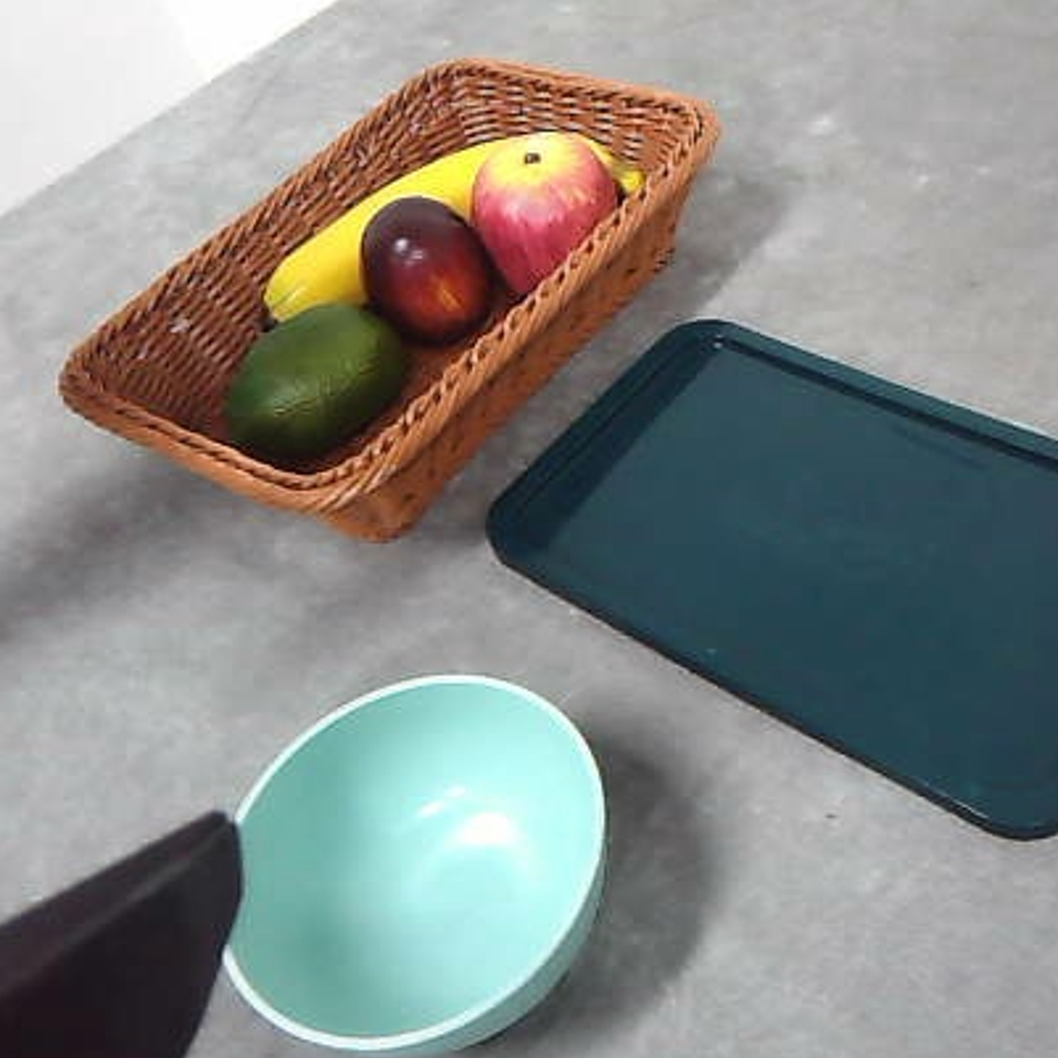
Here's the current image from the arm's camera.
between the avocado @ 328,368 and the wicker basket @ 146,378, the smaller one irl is the avocado.
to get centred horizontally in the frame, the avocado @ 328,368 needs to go right.
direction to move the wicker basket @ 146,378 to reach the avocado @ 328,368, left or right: right
